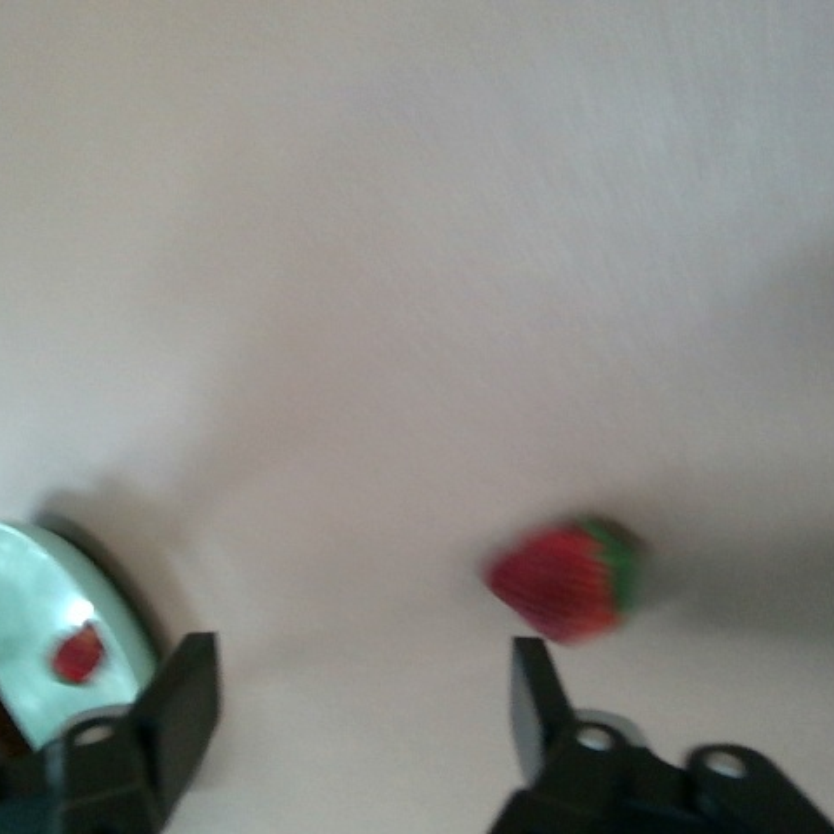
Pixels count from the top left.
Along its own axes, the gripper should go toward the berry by 5 cm to the right and 1 cm up.
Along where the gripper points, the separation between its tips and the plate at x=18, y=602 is 28 cm.
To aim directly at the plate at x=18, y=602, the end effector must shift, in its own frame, down.
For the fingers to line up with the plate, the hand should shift 26 cm to the left.
